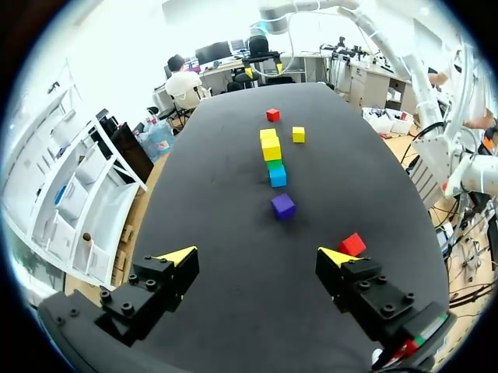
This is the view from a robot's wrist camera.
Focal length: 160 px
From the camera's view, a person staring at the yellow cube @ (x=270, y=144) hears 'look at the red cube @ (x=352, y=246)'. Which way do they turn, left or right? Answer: Right
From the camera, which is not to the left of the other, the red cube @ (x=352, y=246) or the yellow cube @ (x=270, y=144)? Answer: The red cube
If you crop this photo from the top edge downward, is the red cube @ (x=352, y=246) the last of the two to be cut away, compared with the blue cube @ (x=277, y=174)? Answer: Yes
